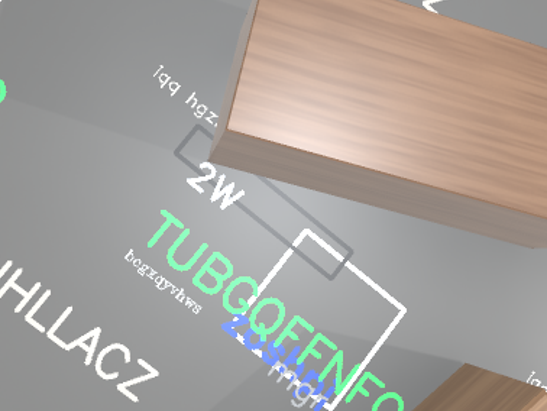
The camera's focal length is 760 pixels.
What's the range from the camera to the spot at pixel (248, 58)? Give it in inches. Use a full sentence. Looking through the camera, the spot at pixel (248, 58) is about 8.6 in away.
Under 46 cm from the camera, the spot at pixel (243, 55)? yep
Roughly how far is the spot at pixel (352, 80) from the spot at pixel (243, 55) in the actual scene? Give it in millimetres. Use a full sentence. From the spot at pixel (352, 80) to the spot at pixel (243, 55) it is 32 mm.
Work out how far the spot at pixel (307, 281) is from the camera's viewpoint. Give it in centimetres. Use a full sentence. From where the picture was taken, the spot at pixel (307, 281) is about 28.7 cm away.
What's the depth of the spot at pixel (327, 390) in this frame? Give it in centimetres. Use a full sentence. Measured from the camera, the spot at pixel (327, 390) is 28.6 cm away.
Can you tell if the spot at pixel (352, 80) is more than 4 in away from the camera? yep
